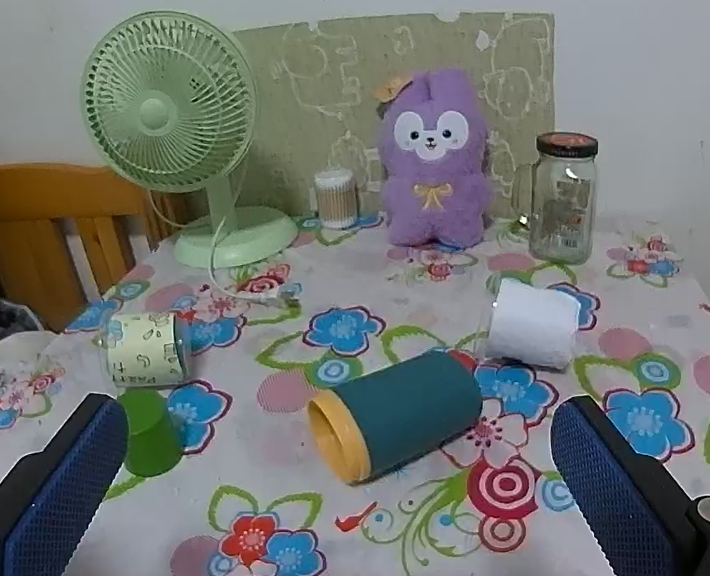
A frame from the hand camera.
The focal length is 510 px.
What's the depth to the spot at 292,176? 74.3 centimetres
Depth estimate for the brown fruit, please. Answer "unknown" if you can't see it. unknown
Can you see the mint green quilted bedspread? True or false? False
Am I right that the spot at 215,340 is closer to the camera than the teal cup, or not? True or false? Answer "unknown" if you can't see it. False
